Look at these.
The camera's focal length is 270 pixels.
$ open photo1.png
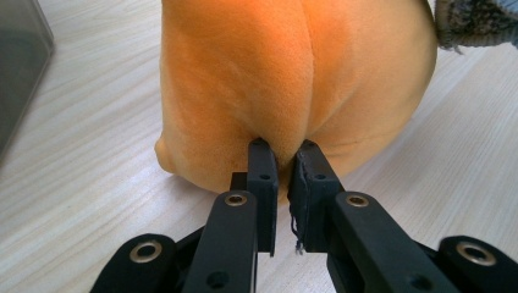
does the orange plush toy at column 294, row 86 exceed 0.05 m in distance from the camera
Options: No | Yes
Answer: Yes
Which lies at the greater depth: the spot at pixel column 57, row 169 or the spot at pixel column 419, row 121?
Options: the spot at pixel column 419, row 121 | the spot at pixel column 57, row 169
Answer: the spot at pixel column 419, row 121
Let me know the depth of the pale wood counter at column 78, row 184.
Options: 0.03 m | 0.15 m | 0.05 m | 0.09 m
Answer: 0.15 m
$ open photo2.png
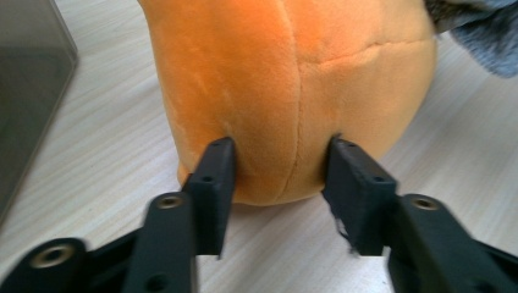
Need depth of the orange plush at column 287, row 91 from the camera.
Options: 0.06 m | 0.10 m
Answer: 0.10 m
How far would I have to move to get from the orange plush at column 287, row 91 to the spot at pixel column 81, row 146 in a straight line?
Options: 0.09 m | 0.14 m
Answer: 0.14 m
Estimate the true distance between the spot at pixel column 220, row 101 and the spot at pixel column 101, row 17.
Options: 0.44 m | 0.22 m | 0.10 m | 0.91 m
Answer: 0.22 m
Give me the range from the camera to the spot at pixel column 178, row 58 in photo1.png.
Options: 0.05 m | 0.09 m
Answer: 0.09 m
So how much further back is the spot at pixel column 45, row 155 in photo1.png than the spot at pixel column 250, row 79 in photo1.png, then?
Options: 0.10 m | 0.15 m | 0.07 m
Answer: 0.07 m
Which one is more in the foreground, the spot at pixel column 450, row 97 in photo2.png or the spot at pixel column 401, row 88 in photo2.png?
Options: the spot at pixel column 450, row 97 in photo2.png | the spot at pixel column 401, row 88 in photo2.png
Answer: the spot at pixel column 401, row 88 in photo2.png
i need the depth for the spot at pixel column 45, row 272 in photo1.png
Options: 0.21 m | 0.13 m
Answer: 0.13 m
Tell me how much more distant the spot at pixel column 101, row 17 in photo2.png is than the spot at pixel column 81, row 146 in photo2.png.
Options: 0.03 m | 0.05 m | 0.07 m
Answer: 0.07 m
